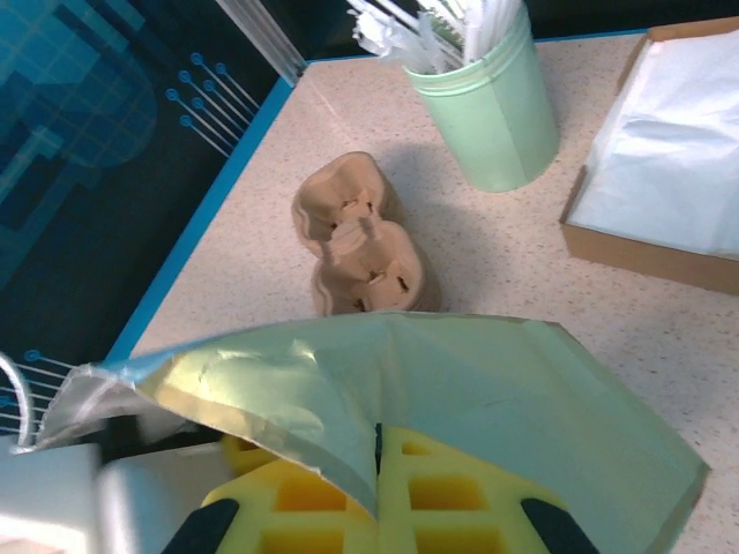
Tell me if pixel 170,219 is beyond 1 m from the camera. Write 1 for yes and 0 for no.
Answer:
0
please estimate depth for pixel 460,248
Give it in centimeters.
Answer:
46.3
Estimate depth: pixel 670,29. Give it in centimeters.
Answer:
38.5
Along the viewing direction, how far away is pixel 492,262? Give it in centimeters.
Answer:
43.8
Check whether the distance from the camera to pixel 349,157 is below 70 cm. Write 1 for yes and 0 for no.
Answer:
1
